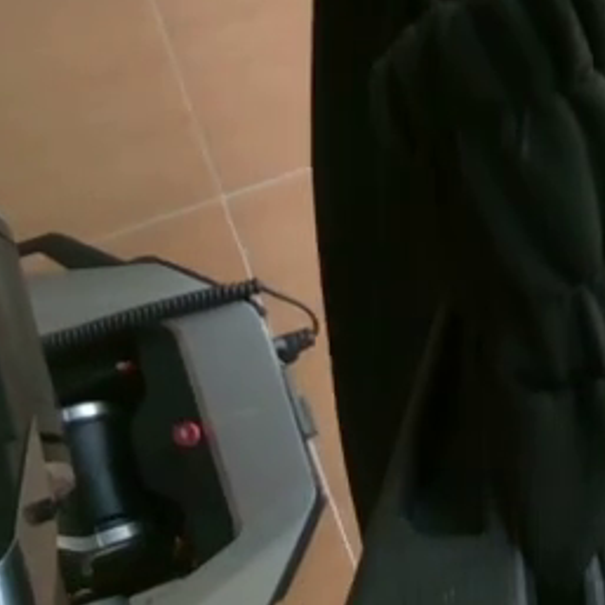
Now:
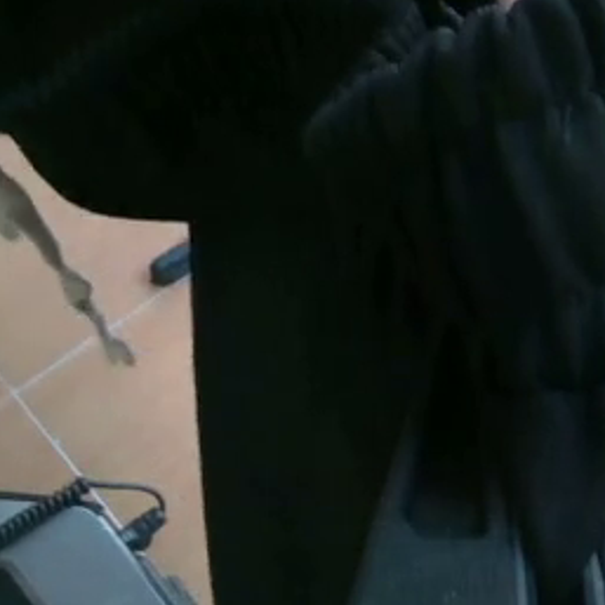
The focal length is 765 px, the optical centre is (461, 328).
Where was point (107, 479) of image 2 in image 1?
[277, 289]
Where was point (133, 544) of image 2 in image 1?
[281, 353]
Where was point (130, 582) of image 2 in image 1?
[271, 385]
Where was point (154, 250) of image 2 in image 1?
hidden
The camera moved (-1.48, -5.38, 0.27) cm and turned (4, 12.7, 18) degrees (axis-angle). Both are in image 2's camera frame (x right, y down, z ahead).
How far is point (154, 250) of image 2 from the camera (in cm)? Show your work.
Same point in image 1: hidden, so can't triangulate
Estimated depth ≈ 118.8 cm
